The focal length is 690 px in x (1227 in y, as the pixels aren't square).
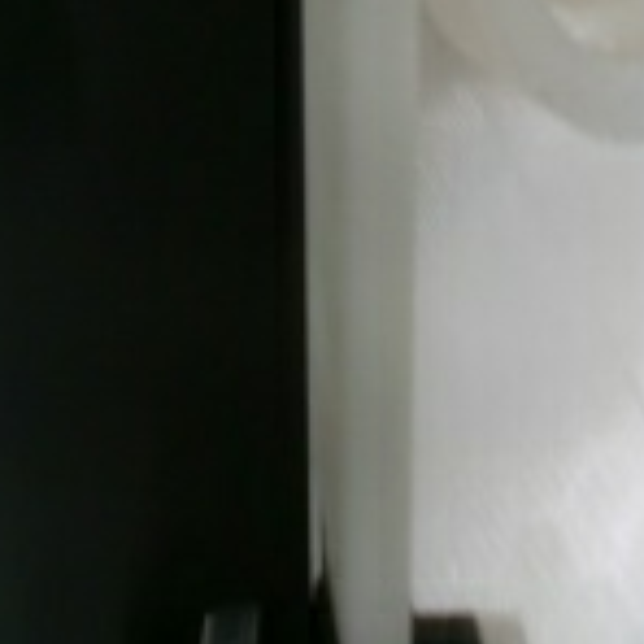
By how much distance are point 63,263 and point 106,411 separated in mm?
23

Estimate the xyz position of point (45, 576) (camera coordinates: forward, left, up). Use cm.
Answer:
(17.5, 7.0, -3.6)

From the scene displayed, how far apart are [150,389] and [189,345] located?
0.038 feet

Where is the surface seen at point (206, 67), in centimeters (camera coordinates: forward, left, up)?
(16.0, 2.7, 3.4)

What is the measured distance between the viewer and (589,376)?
0.14 meters

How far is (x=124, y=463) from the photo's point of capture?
17.2 cm

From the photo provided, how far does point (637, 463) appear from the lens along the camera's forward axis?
0.486 feet

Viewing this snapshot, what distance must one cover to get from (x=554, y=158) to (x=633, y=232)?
1.9 cm

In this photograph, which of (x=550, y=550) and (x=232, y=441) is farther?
(x=232, y=441)

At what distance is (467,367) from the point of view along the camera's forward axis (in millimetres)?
143

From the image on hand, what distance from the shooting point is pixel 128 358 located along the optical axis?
169 mm

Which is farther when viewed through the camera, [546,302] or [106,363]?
[106,363]

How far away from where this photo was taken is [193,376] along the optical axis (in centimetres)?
17.0

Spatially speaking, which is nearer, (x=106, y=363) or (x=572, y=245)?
(x=572, y=245)

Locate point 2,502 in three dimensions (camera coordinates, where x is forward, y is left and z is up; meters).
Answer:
(0.172, 0.080, -0.025)

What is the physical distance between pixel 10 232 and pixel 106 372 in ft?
0.09

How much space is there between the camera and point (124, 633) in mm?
178

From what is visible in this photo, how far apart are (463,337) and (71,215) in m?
0.09

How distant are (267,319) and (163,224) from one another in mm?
28

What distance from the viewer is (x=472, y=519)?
148 millimetres

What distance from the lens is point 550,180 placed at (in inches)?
5.42
